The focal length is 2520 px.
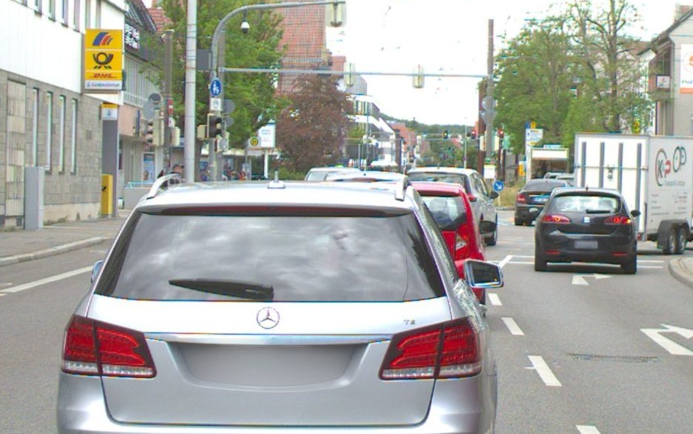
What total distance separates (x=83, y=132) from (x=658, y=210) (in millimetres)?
19123

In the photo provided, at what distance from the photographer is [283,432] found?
945 cm

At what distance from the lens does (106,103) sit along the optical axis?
68557mm

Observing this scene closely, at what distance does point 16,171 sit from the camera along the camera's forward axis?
179 feet

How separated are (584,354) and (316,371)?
1238 centimetres

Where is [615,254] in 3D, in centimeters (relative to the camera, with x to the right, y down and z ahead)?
(448, 63, 4186)

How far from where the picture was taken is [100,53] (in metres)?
67.2

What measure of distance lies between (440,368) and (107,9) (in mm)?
60657

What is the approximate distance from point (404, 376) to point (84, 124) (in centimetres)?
5623

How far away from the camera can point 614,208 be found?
1647 inches

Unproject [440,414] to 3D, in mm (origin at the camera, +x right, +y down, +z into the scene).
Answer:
(354, 741, 9521)

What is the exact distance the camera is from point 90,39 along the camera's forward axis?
65049 mm

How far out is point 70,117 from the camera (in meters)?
62.8

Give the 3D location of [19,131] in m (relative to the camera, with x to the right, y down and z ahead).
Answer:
(-7.07, -1.84, 54.62)

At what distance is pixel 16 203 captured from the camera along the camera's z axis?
54.5m

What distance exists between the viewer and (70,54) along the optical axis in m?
61.6
